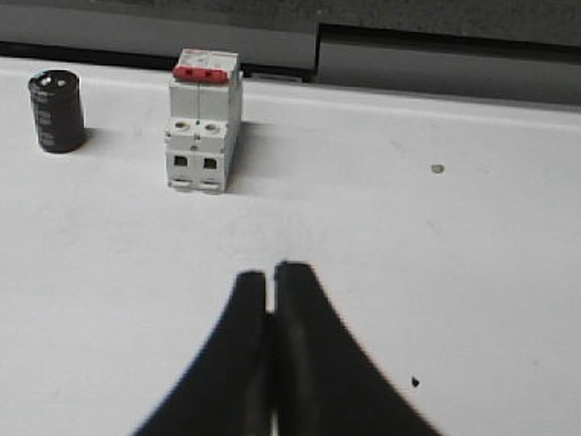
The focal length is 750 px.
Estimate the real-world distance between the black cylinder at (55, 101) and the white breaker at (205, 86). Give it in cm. 9.5 centimeters.
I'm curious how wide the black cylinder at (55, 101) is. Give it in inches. 1.1 inches.
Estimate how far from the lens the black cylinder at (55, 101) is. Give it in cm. 45.6 centimeters.
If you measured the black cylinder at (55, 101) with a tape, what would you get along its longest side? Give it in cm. 5.3 centimeters.
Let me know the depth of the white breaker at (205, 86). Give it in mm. 435 millimeters.
